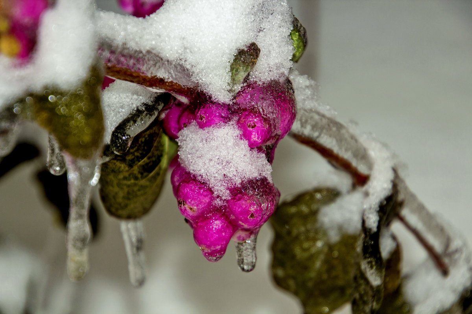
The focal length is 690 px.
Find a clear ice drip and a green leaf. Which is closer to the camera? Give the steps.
Clear ice drip: at (79, 214), depth ≈ 12.2 cm
Green leaf: at (136, 174), depth ≈ 15.2 cm
Comparison: 12.2 < 15.2
Closer to the camera: clear ice drip
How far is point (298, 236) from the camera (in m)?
0.21
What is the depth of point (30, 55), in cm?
10.7
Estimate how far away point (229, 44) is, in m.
0.13
